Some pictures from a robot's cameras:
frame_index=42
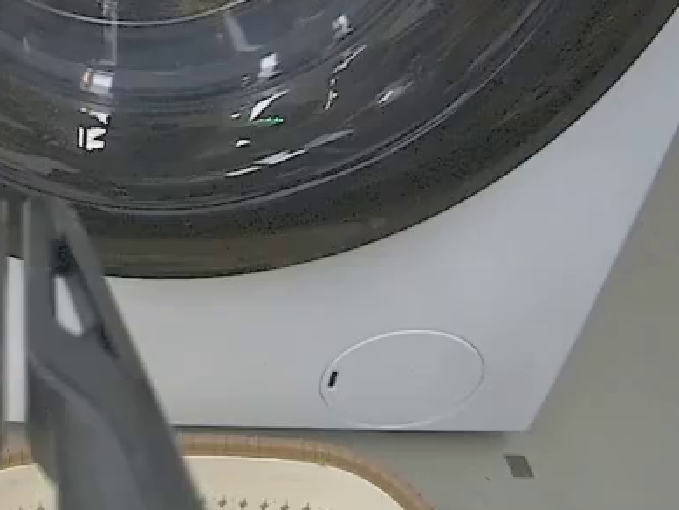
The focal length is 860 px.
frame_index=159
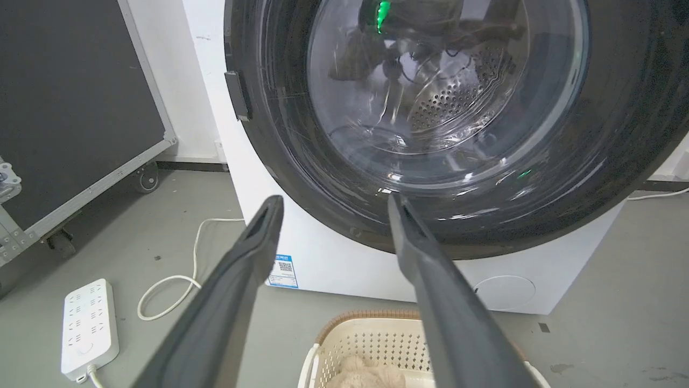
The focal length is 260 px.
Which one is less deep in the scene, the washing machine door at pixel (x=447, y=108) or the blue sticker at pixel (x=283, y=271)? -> washing machine door
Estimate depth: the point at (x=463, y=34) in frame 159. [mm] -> 309
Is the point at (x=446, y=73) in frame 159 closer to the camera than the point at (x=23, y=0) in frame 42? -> Yes
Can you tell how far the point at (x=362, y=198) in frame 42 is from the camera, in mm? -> 487
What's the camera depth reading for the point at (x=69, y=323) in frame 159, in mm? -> 544
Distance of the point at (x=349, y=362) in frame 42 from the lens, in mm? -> 653
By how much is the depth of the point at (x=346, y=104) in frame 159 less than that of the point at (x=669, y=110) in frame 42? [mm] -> 178
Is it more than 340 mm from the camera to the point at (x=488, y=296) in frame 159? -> Yes
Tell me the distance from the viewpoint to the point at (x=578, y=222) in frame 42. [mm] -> 595
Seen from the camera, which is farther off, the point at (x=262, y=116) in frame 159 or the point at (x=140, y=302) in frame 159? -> point at (x=140, y=302) in frame 159
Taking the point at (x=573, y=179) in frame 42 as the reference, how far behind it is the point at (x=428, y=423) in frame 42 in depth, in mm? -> 149
